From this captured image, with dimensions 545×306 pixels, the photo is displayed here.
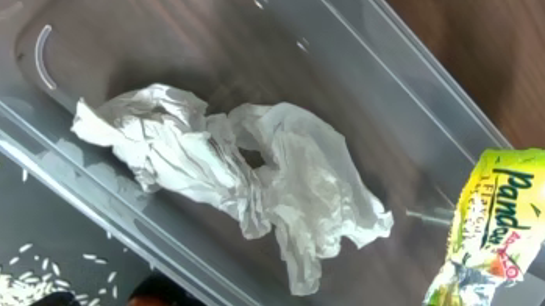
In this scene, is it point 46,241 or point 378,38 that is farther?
point 46,241

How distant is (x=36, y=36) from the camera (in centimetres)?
25.5

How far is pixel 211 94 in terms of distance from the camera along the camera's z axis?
0.928 ft

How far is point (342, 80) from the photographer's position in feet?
0.991

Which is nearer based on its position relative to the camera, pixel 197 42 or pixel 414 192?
pixel 197 42

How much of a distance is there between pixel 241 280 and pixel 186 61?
126mm

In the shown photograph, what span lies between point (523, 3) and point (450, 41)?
64 millimetres

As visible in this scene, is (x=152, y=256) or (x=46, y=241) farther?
(x=46, y=241)

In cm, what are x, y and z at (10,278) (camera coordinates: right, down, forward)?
(-13.0, 6.2, 26.4)

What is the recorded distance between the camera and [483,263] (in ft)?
0.773

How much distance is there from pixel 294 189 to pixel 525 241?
11.7 cm

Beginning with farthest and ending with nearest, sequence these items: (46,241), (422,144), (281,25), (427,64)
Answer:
(422,144), (281,25), (46,241), (427,64)

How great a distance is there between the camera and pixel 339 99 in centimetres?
30.3

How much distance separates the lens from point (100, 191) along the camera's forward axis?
199 mm

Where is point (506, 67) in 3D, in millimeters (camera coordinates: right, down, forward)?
(160, -58, 333)

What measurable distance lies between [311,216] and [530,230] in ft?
0.357

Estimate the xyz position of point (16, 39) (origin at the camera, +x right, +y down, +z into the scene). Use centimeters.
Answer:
(-12.3, -5.5, 25.2)

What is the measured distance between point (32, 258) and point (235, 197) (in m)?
0.108

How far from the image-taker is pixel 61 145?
242 millimetres

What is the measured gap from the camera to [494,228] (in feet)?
0.749

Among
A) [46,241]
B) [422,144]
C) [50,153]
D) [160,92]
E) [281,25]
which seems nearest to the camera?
[50,153]

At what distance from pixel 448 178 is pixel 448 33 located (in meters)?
0.095

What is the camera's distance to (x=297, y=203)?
0.887ft
